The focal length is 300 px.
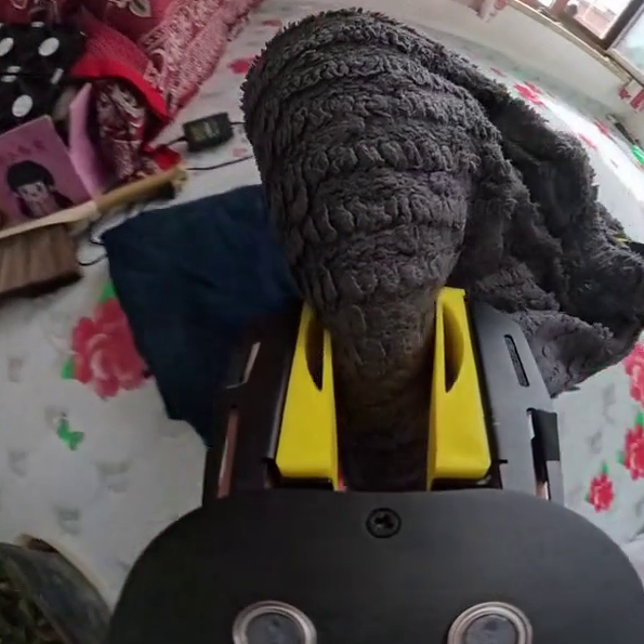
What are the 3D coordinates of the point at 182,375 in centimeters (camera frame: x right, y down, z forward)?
(-14.0, 5.4, 29.2)

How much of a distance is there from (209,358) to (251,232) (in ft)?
0.484

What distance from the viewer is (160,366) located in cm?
28.9

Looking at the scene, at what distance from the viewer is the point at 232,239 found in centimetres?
33.0

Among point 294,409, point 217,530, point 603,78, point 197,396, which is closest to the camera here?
point 217,530

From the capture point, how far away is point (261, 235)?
0.345 m

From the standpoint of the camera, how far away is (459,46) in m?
0.846

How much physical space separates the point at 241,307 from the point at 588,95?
224.6cm

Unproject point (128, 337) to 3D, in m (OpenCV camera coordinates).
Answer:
(-0.249, 0.024, 0.356)

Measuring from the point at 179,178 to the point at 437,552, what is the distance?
49.0cm

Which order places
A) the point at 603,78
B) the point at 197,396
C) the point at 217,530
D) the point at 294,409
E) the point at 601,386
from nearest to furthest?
the point at 217,530
the point at 294,409
the point at 197,396
the point at 601,386
the point at 603,78

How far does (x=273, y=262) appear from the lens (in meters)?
0.342

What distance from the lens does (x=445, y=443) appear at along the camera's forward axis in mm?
65

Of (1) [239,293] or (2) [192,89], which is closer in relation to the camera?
(1) [239,293]

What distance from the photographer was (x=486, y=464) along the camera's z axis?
2.31 inches

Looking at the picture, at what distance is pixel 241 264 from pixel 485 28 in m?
1.487

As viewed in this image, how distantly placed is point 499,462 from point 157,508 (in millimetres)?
381

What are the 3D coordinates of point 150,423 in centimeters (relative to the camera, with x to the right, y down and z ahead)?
(-20.5, 12.1, 32.8)

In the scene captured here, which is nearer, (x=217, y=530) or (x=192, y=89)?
(x=217, y=530)

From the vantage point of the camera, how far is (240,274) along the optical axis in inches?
12.78

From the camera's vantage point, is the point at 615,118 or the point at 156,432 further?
the point at 615,118

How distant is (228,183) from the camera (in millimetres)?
429

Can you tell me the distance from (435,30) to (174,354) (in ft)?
4.813
